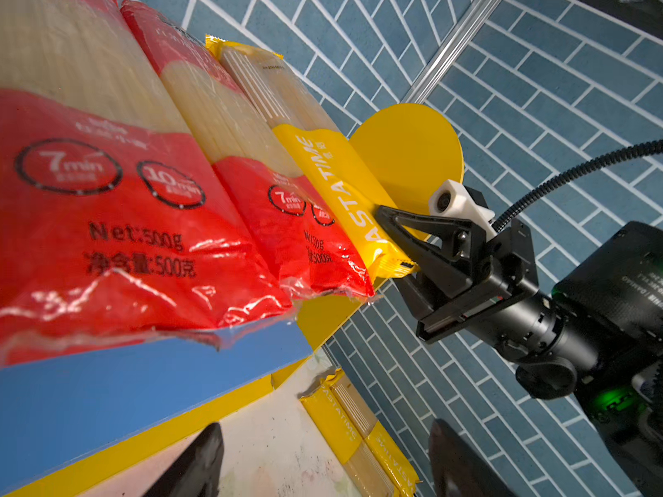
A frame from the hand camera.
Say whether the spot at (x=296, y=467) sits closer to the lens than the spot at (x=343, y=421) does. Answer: yes
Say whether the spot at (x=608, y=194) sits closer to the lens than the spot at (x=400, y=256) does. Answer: no
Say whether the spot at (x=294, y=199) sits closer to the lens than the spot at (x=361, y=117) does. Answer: yes
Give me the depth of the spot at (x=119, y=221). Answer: 7.3cm
